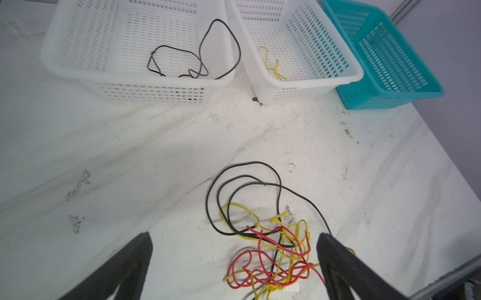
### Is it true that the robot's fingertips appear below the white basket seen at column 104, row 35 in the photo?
yes

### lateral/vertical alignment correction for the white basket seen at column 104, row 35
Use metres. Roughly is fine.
left 0.26m, then up 0.12m

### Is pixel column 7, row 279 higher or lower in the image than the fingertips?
lower

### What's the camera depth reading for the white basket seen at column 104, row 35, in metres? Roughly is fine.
0.34m

